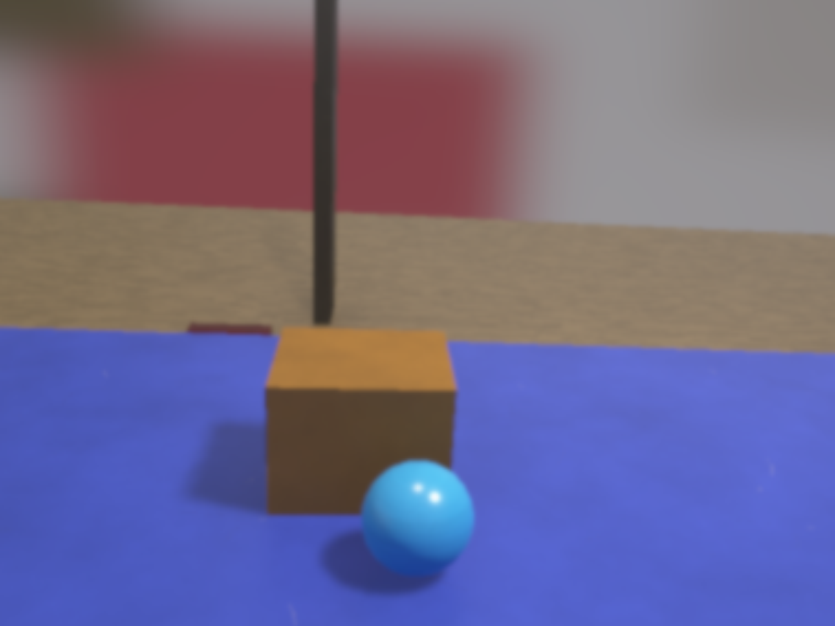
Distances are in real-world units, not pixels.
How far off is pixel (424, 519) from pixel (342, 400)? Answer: about 0.07 m
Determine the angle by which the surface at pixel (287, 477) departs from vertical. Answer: about 0 deg
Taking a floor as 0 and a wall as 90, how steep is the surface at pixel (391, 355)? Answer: about 0 deg
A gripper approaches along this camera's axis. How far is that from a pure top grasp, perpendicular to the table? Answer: about 71 deg
